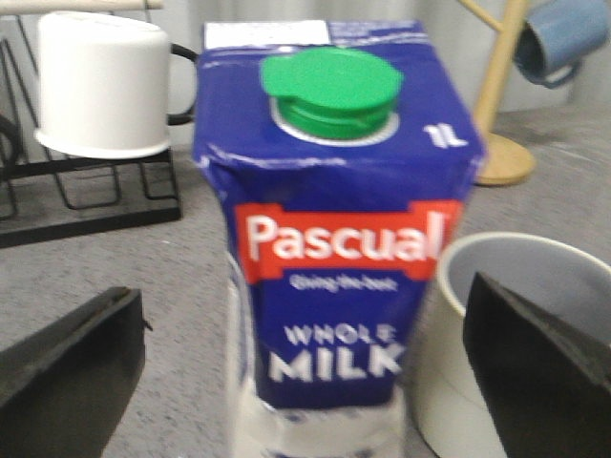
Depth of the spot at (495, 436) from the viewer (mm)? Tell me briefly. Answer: 213 mm.
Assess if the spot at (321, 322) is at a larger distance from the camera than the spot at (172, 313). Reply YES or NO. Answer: NO
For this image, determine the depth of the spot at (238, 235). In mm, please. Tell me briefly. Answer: It's 121 mm away.
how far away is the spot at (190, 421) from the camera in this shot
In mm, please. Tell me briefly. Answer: Its depth is about 243 mm.
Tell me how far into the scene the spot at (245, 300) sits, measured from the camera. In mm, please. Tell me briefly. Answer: Depth: 138 mm.
